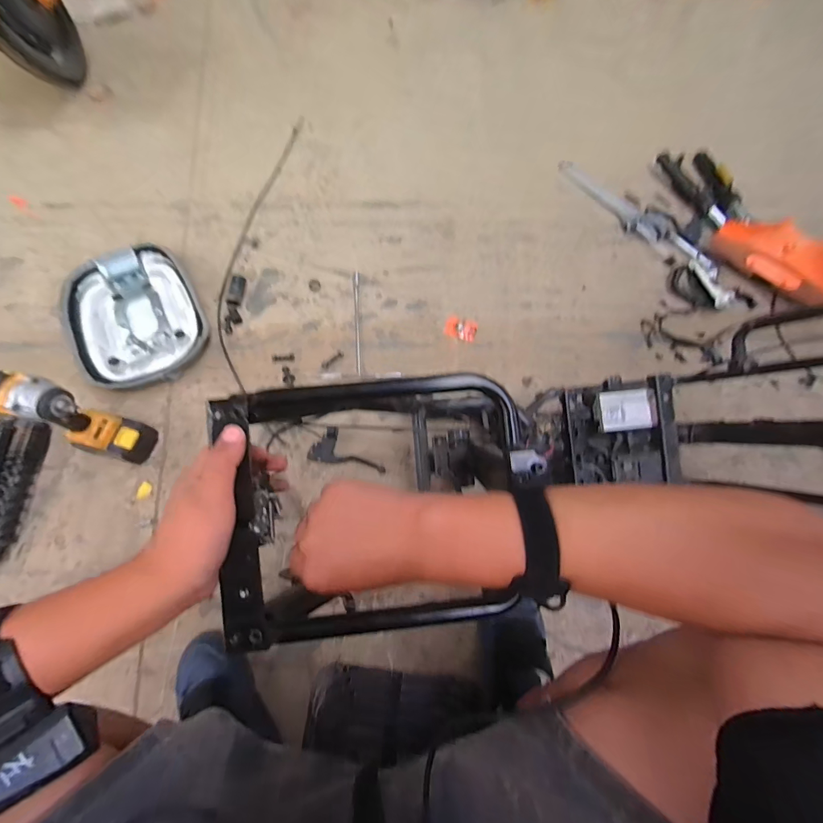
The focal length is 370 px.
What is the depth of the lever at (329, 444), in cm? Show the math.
Opposite edges: (307, 455), (385, 468)
Physical span ≈ 16.2 cm
Span in pixels = √((385 − 307)² + (468 − 455)²) = 79 px
Distance = focal length × physical span ÷ span in pixels = 370 × 16.2 ÷ 79 = 75.9 cm
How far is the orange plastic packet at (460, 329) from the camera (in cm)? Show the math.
Opposite edges: (444, 324), (477, 332)
Physical span ≈ 8.0 cm
Span in pixels = √((477 − 444)² + (332 − 324)²) = 34 px
Distance = focal length × physical span ÷ span in pixels = 370 × 8.0 ÷ 34 = 87.1 cm
